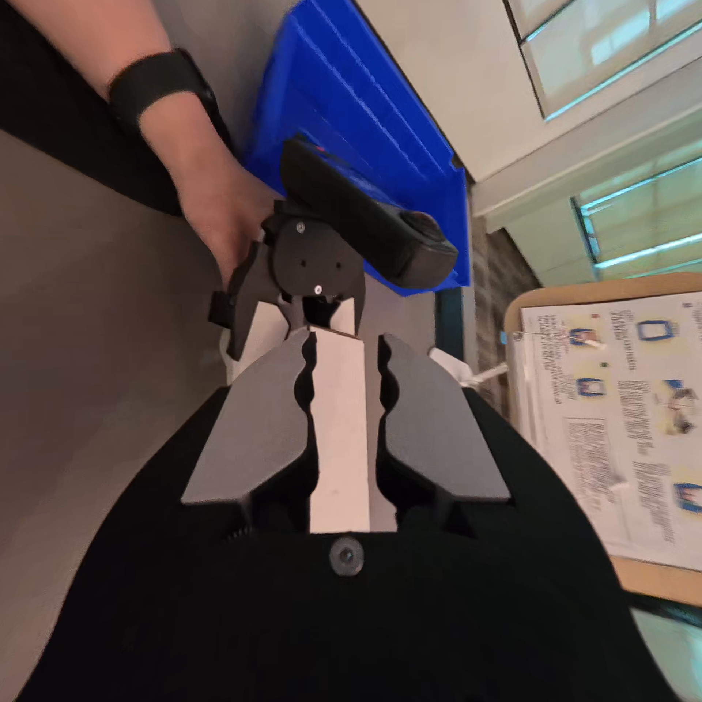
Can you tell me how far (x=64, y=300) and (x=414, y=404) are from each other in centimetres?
22.5

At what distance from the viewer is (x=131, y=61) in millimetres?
174

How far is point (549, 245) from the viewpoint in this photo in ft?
13.426

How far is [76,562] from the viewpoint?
0.553 feet

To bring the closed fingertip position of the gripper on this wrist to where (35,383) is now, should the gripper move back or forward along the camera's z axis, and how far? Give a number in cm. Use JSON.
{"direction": "forward", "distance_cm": 2.4}

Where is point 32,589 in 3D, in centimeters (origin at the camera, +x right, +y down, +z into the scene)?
(-16.8, 12.6, 15.5)

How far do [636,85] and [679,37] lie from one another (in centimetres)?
28.7

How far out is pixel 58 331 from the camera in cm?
18.0

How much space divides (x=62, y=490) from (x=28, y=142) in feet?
0.701

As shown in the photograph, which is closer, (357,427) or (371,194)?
(371,194)

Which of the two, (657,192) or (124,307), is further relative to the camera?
(657,192)

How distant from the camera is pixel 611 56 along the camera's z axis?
2.232 meters

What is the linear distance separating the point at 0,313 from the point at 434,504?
242mm

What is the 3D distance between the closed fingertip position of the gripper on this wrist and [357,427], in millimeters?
76

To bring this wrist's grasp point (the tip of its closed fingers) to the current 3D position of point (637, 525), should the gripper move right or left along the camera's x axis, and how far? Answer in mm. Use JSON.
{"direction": "right", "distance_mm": 293}

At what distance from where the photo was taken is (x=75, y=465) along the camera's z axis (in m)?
0.175

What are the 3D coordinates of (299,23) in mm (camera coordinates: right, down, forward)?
(-54, -346, 311)

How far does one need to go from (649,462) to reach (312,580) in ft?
1.390

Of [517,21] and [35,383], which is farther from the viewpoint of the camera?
[517,21]

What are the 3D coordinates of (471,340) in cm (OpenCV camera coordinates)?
(26.1, -2.2, 63.6)

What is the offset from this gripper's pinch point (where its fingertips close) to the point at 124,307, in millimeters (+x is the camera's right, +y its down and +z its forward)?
(-156, -24, 60)

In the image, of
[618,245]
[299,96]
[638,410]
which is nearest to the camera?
[638,410]

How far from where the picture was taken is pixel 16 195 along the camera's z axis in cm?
17.7

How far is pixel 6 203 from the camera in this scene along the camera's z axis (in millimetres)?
174

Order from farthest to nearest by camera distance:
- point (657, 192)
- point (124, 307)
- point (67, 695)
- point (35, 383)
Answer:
point (657, 192) → point (124, 307) → point (35, 383) → point (67, 695)

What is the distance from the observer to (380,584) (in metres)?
0.047

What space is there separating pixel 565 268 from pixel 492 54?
3319 millimetres
